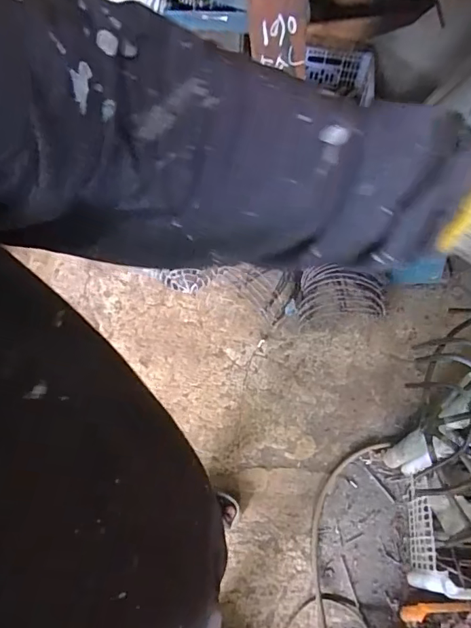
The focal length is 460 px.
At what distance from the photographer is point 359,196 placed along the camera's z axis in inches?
9.61

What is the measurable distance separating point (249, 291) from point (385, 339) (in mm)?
436

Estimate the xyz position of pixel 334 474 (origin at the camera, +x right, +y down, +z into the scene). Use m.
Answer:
(0.270, 0.431, 1.189)

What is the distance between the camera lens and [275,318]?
1.40 m

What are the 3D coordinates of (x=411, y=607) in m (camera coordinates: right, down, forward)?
(0.391, 0.649, 0.944)

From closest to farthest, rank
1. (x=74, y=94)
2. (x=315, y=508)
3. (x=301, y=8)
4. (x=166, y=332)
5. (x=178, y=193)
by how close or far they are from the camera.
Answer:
(x=74, y=94)
(x=178, y=193)
(x=301, y=8)
(x=315, y=508)
(x=166, y=332)

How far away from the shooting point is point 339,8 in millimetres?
1752

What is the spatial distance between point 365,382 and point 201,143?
3.828 feet

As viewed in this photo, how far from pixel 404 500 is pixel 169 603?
3.383 feet

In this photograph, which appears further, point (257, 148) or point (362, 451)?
point (362, 451)

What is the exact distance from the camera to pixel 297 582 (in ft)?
3.55

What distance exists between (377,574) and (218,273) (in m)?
0.94

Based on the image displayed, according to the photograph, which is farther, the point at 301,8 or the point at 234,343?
the point at 234,343

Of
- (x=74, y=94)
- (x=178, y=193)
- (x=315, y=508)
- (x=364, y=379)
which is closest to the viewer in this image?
(x=74, y=94)

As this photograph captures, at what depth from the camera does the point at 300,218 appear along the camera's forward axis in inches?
10.59

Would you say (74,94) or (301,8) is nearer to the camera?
(74,94)

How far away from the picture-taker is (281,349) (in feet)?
4.49

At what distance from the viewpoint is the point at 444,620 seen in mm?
942

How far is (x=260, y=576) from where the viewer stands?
1101mm

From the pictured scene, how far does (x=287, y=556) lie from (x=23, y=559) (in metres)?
1.06

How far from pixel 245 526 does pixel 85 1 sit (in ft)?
3.80

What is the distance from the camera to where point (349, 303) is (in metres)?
1.32

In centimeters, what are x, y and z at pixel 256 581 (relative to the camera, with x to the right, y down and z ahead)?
(5.9, 65.5, 109.6)
